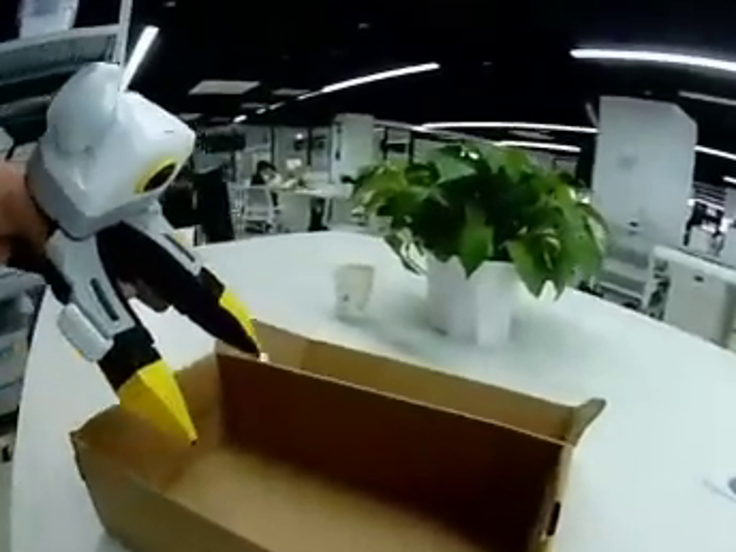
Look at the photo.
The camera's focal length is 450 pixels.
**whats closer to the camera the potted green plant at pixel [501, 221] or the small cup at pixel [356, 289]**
The potted green plant is nearer.

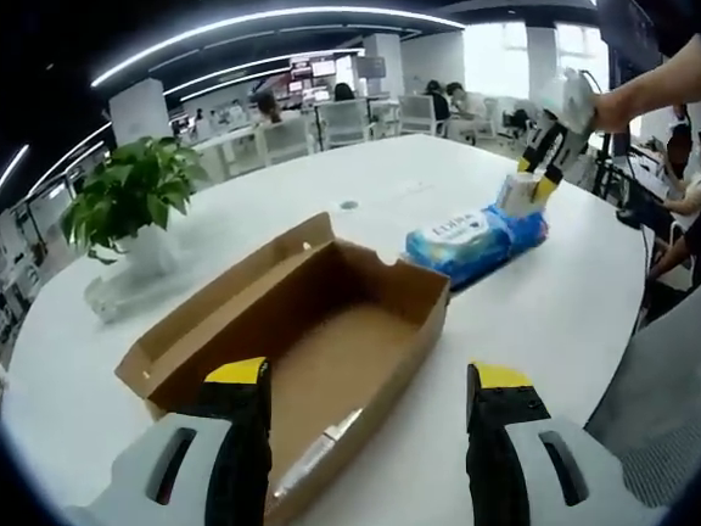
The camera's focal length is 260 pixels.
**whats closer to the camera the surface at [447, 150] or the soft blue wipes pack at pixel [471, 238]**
The soft blue wipes pack at pixel [471, 238] is nearer.

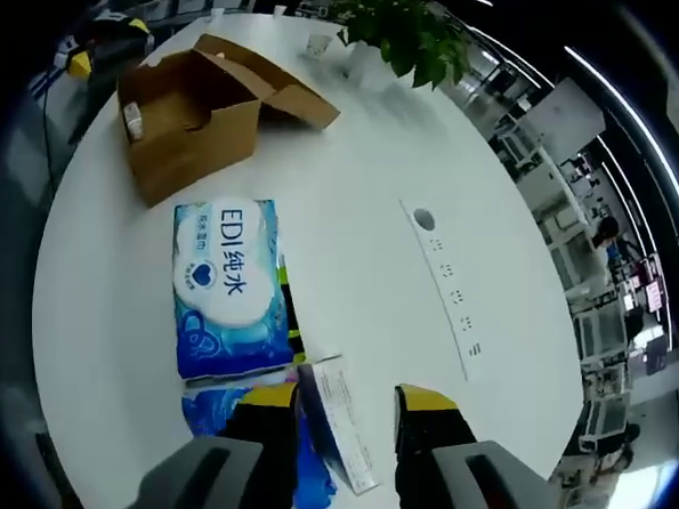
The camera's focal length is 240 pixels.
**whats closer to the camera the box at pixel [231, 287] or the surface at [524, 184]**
The box at pixel [231, 287] is nearer.

